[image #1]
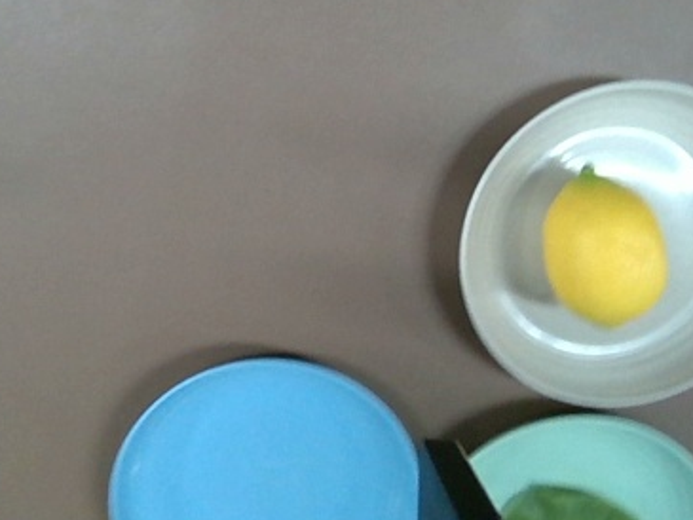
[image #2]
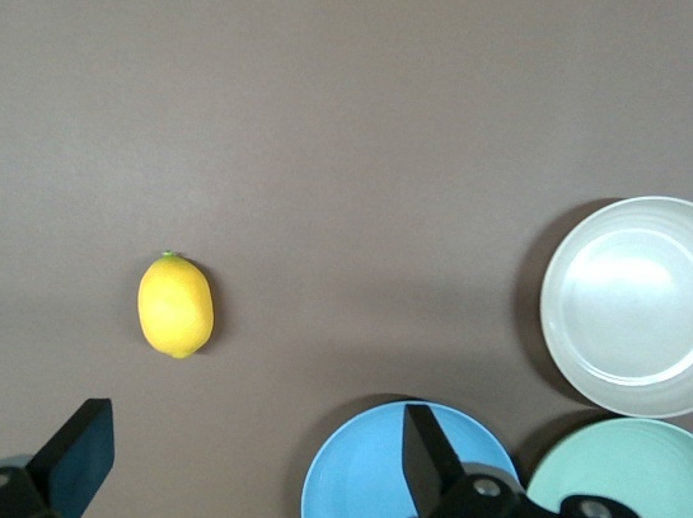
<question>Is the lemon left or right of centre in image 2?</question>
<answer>left</answer>
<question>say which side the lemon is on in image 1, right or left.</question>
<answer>right</answer>
